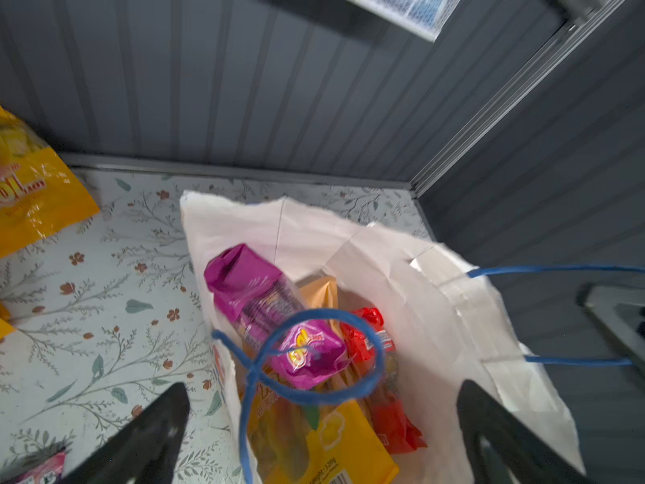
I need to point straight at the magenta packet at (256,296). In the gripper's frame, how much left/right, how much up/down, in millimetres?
The in-plane displacement from the gripper axis to the magenta packet at (256,296) amounts to 60 mm left and 70 mm down.
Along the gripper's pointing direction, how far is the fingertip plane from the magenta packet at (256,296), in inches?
Along where the gripper points, the separation between its tips and the magenta packet at (256,296) is 5.8 in.
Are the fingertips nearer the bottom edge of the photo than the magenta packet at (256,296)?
Yes.
